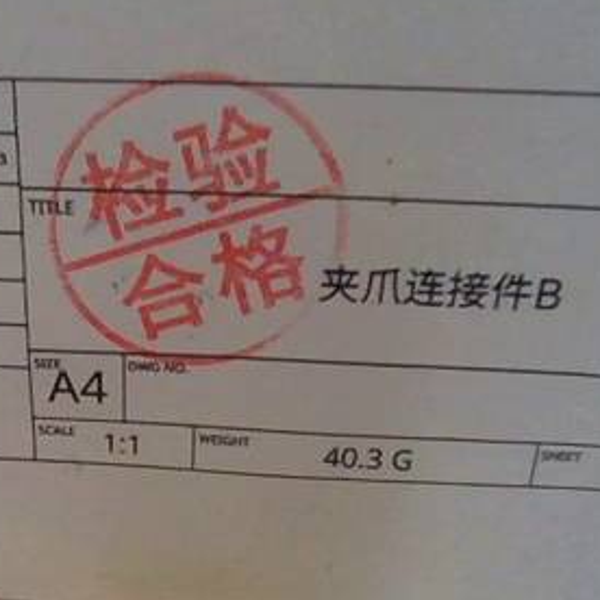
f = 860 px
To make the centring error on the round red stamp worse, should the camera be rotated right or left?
Right
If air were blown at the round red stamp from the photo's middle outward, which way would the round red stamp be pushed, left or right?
Left
